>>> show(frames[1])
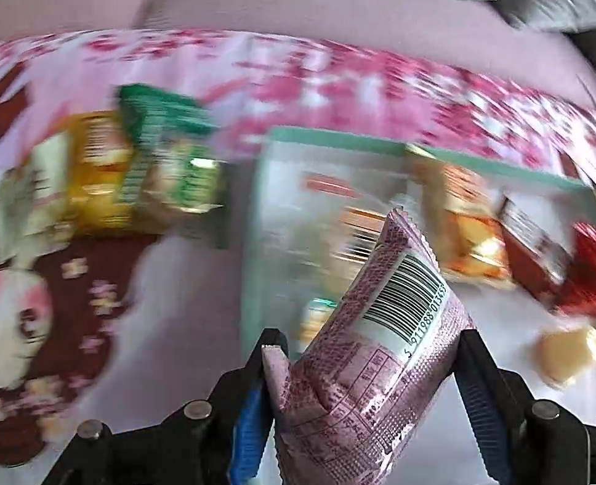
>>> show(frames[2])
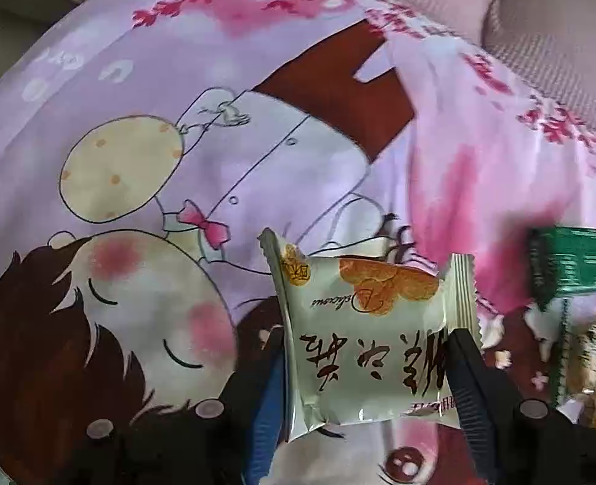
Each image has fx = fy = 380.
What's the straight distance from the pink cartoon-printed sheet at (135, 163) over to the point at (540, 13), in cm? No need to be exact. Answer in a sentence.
It's about 47 cm.
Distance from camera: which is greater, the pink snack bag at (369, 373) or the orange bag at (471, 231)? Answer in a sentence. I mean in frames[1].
The orange bag, it's more distant.
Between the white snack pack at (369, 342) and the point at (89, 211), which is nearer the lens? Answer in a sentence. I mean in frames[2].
The white snack pack at (369, 342) is closer to the camera.
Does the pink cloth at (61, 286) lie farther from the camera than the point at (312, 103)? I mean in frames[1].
no
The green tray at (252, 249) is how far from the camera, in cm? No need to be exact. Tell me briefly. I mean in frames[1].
Approximately 20 cm.
